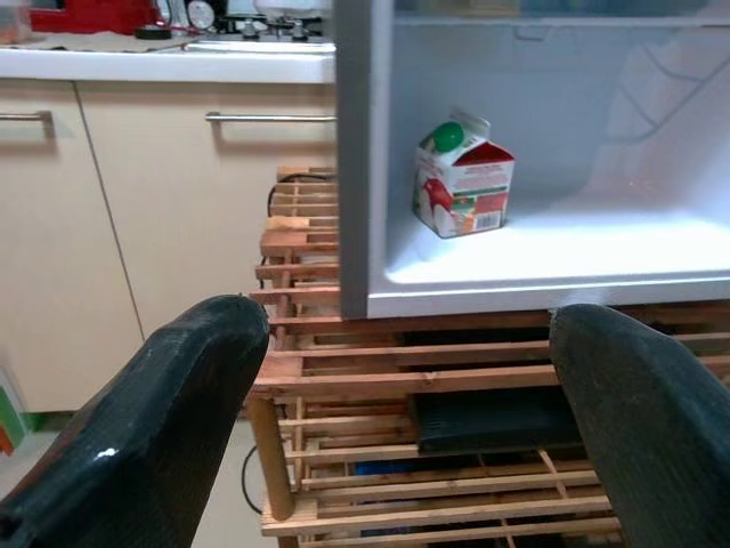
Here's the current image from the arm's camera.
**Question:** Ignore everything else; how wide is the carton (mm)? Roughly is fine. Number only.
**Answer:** 89

